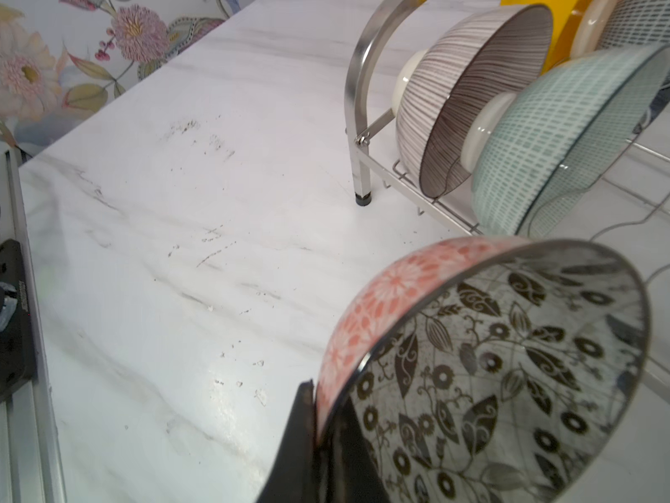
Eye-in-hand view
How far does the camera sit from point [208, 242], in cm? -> ~30.5 cm
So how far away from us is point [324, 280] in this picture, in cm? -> ~26.7 cm
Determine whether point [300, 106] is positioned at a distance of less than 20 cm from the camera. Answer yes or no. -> no
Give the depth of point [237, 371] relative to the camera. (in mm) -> ~249 mm
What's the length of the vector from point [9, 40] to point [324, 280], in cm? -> ~57.6 cm
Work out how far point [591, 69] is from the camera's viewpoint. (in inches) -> ~4.9 in
